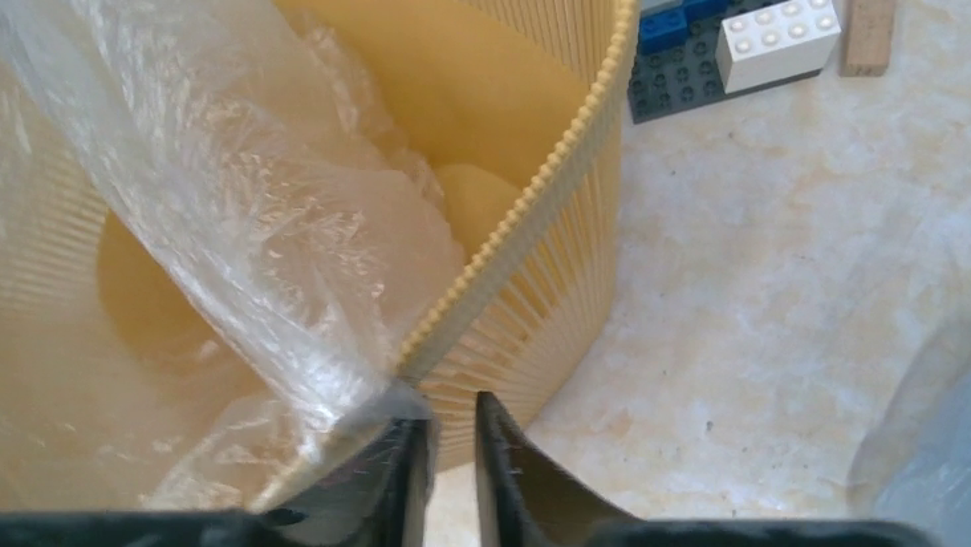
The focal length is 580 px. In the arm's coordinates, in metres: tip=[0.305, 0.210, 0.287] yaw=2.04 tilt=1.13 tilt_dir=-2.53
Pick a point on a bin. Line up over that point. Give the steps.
Bin: at (59, 339)
Spot straight below the gripper: (569, 440)
Error right in the image ≈ -0.206 m
Error up in the image ≈ 0.040 m
Image right, in the arm's axes = (cos(yaw), sin(yaw)) = (cos(2.04), sin(2.04)) = (-0.452, 0.892)
Image up, in the arm's axes = (-sin(yaw), cos(yaw)) = (-0.892, -0.452)
Move = error right · image right + error up · image up = -0.206 · (-0.452, 0.892) + 0.040 · (-0.892, -0.452) = (0.057, -0.202) m
New position = tip + move = (0.305, 0.210) + (0.057, -0.202) = (0.362, 0.008) m
Length of the move = √(0.057² + (-0.202)²) = 0.210 m
Already lined up (within 0.02 m)? 0.210 ≥ 0.02, so no
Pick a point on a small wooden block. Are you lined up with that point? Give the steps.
Small wooden block: at (866, 53)
Spot straight below the gripper: (569, 440)
Error right in the image ≈ 0.212 m
Error up in the image ≈ 0.249 m
Image right, in the arm's axes = (cos(yaw), sin(yaw)) = (cos(2.04), sin(2.04)) = (-0.452, 0.892)
Image up, in the arm's axes = (-sin(yaw), cos(yaw)) = (-0.892, -0.452)
Move = error right · image right + error up · image up = 0.212 · (-0.452, 0.892) + 0.249 · (-0.892, -0.452) = (-0.318, 0.077) m
New position = tip + move = (0.305, 0.210) + (-0.318, 0.077) = (-0.013, 0.287) m
Length of the move = √((-0.318)² + 0.077²) = 0.327 m
Lined up (within 0.02 m)? 0.327 ≥ 0.02, so no
